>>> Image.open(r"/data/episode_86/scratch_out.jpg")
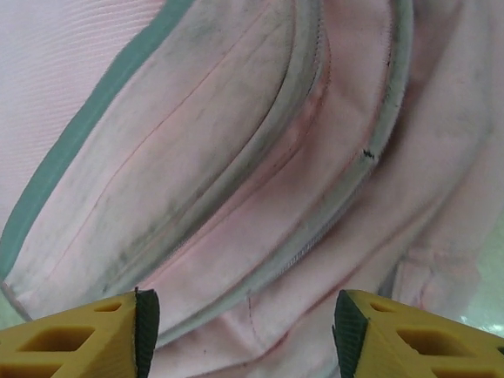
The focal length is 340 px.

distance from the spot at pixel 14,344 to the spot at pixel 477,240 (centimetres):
17.3
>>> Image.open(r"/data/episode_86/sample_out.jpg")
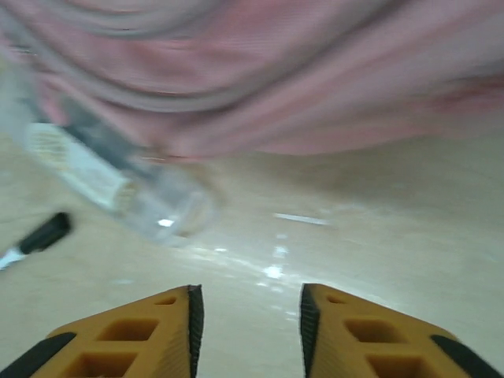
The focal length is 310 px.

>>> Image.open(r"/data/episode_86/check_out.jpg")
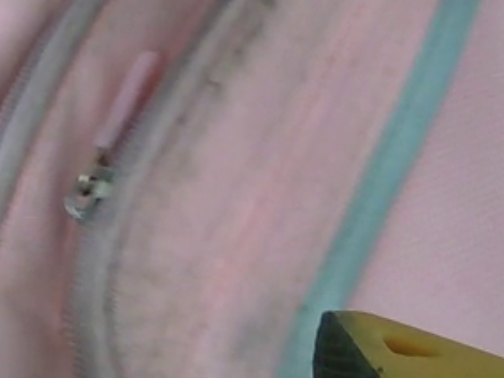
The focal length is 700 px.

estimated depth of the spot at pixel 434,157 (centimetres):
19.5
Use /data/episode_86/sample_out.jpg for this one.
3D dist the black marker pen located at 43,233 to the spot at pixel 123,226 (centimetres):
5.8
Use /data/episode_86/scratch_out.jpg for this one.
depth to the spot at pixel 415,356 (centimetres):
6.2
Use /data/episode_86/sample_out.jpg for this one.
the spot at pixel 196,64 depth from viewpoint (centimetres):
15.4
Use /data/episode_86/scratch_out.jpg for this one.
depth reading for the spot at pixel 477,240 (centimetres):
15.5
